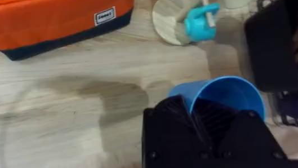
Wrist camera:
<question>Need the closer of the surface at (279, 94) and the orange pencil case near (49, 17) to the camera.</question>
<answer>the orange pencil case near (49, 17)</answer>
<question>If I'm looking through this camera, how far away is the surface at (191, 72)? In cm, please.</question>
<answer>~40.1 centimetres</answer>
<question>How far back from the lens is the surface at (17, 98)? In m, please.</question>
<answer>~0.308 metres</answer>
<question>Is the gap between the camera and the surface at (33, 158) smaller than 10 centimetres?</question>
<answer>no</answer>
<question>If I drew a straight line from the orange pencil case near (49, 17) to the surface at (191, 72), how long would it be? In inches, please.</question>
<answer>~10.3 inches</answer>
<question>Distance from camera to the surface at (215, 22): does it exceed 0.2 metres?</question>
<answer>yes</answer>
